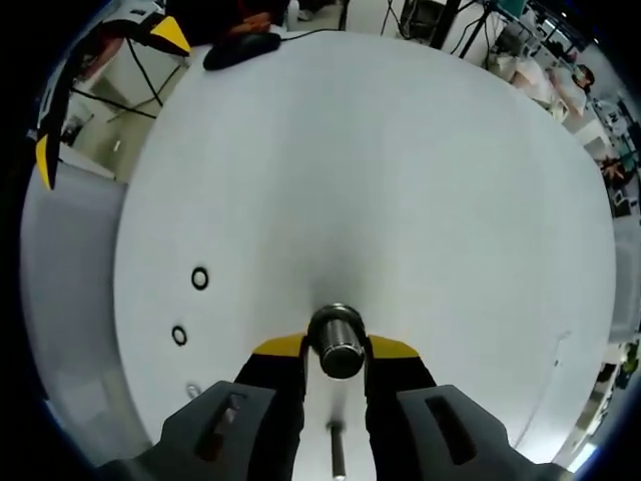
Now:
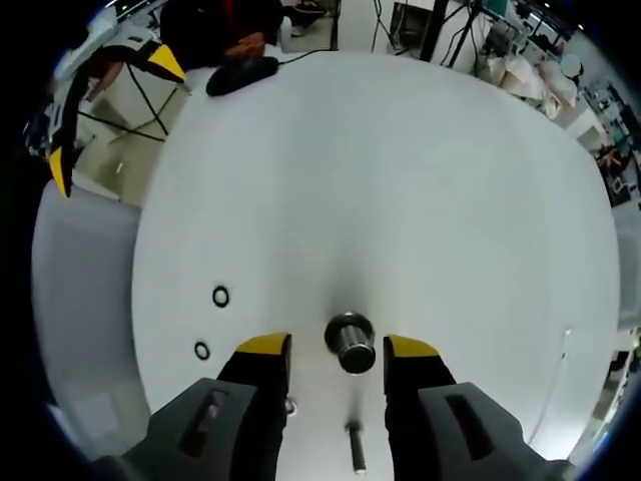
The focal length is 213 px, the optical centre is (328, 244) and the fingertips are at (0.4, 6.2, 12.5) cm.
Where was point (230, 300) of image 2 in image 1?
[209, 282]
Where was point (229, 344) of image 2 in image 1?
[208, 330]
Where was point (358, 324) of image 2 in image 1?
[346, 318]
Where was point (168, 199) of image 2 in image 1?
[155, 176]
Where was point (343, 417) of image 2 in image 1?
[325, 415]
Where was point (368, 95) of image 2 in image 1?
[372, 76]
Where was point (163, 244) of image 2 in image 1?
[147, 222]
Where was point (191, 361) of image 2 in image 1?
[169, 346]
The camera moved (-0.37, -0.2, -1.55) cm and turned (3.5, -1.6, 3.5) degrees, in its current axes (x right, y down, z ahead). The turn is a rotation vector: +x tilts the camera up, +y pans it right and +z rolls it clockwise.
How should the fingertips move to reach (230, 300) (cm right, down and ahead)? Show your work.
Same point in image 1: (209, 282)
Lens distortion: too large to triangulate
Depth by eye ≈ 16.6 cm
Right of the camera ≈ -8.5 cm
Down from the camera ≈ 4.8 cm
Offset = (right, down, depth) − fingertips = (-8.5, 4.8, 16.6) − (0.4, 6.2, 12.5) = (-8.9, -1.4, 4.1) cm
Between the fingers? no
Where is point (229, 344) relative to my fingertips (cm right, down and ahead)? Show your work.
Same point in image 1: (208, 330)
Lens distortion: too large to triangulate
Depth by eye ≈ 15.8 cm
Right of the camera ≈ -8.6 cm
Down from the camera ≈ 8.7 cm
Offset = (right, down, depth) − fingertips = (-8.6, 8.7, 15.8) − (0.4, 6.2, 12.5) = (-9.0, 2.5, 3.3) cm
Between the fingers? no
